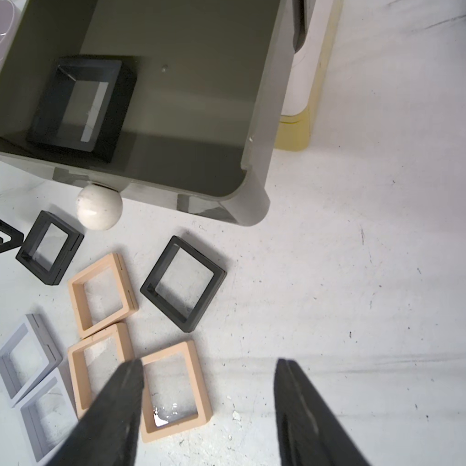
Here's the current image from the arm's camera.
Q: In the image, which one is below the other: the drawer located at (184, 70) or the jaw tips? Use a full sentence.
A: In the image, the jaw tips are below the drawer located at (184, 70).
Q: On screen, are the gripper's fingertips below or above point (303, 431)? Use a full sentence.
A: In the frame, the gripper's fingertips are above point (303, 431).
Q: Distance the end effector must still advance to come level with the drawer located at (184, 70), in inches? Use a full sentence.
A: Measured along the approach axis, the fingertips are short of the drawer located at (184, 70) by 7.1 inches.
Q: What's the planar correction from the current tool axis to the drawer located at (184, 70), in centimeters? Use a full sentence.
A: In the end effector's frame, pointing the fingers straight at the drawer located at (184, 70) calls for a shift of 2.0 centimeters to the left and 6.8 centimeters up.
